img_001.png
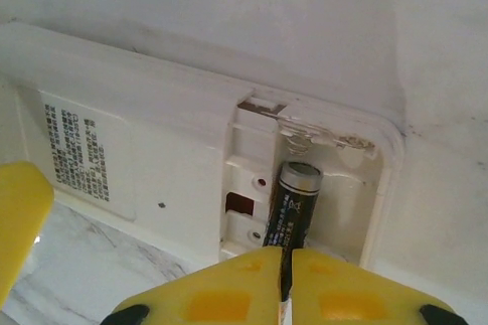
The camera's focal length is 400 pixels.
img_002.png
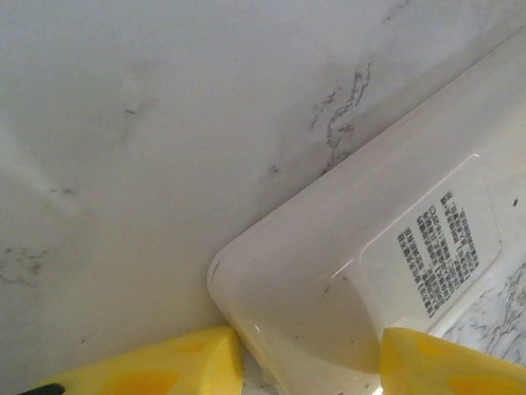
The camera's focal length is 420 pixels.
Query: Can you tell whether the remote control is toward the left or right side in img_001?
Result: left
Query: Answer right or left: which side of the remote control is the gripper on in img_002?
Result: left
